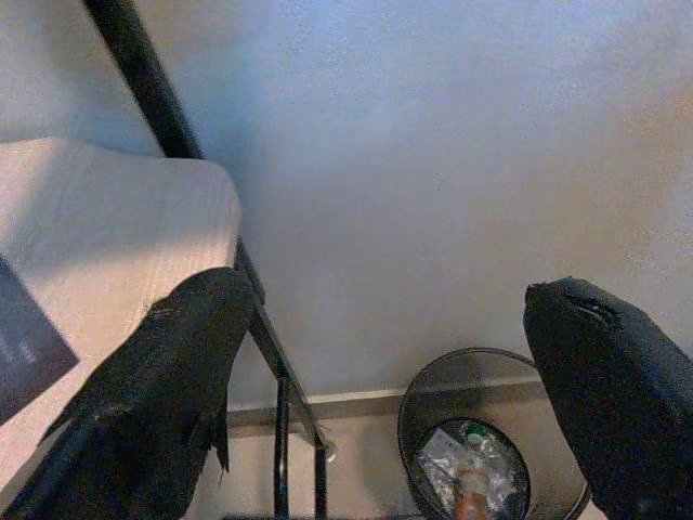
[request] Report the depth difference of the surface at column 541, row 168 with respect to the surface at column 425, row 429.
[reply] -42.8cm
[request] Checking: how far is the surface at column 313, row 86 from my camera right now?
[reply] 33.2cm
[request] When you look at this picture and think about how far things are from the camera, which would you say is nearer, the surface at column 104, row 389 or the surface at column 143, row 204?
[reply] the surface at column 104, row 389
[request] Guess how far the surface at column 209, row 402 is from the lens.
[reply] 7.7cm
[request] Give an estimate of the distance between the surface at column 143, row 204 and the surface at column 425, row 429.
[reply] 72.0cm
